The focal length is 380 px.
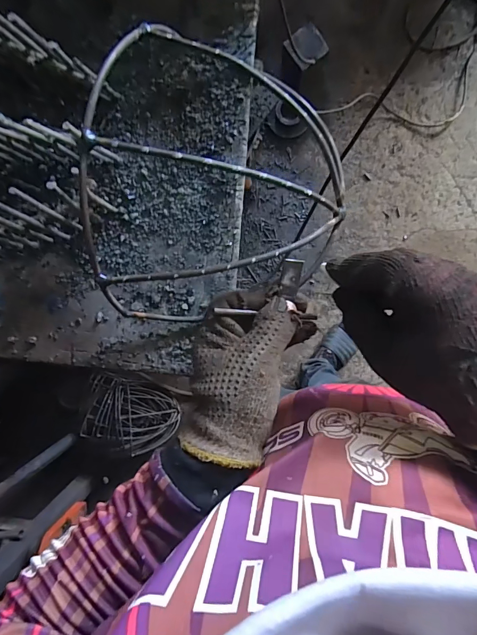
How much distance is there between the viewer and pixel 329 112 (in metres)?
1.169

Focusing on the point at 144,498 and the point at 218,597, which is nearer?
the point at 218,597

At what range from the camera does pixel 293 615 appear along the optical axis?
139 millimetres

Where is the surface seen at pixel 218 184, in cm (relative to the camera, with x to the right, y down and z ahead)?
(-1.9, -12.4, 35.1)

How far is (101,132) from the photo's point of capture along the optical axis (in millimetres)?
367

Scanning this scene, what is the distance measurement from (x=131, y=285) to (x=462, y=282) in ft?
0.903

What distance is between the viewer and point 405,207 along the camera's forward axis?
1.194 m

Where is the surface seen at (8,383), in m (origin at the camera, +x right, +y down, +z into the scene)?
(-0.813, 0.232, 1.332)

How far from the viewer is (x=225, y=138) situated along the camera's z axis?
34.9cm

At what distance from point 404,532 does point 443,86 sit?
4.511ft

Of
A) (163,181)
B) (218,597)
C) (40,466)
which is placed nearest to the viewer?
(218,597)

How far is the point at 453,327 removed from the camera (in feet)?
0.738

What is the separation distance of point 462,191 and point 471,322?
1172mm

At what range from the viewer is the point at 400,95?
46.66 inches

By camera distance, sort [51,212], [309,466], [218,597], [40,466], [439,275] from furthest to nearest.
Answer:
[40,466], [51,212], [309,466], [439,275], [218,597]

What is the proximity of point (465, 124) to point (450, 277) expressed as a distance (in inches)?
48.64

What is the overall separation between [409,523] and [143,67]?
0.427m

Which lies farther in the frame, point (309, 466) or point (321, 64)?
point (321, 64)

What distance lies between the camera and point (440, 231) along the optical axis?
3.910ft

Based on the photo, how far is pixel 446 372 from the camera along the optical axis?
0.235 m

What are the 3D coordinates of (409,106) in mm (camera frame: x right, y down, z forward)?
(537, -664, 1184)

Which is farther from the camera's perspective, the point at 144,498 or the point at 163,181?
the point at 163,181

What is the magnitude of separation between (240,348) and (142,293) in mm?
138
